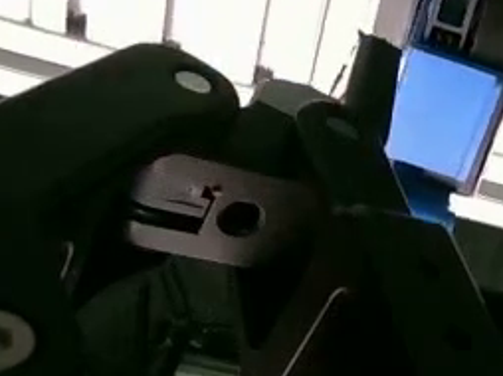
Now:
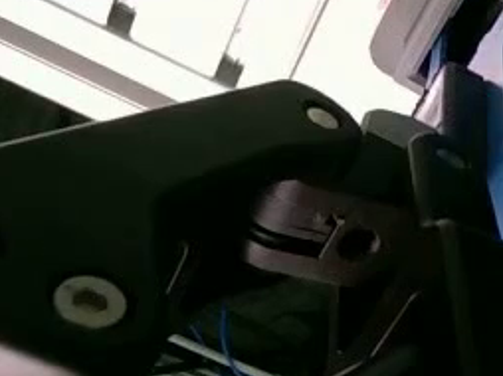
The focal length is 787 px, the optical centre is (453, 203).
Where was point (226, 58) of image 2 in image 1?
[259, 68]
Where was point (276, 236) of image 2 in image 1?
moved
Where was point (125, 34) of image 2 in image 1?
hidden
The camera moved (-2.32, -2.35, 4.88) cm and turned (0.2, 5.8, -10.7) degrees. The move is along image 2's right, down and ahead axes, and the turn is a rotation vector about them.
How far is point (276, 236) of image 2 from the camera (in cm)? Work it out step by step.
Match in image 1: it moved, so can't triangulate
Estimated depth ≈ 10.5 cm
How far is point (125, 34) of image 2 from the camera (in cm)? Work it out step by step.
Match in image 1: hidden, so can't triangulate
Estimated depth ≈ 27.3 cm
